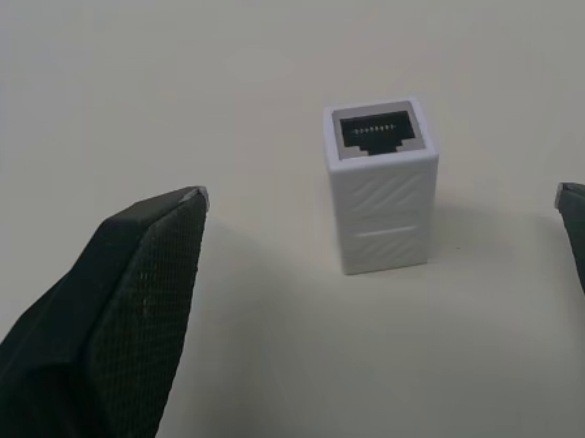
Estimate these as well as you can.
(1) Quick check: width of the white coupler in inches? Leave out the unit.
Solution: 0.8
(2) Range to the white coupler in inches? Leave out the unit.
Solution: 4.0
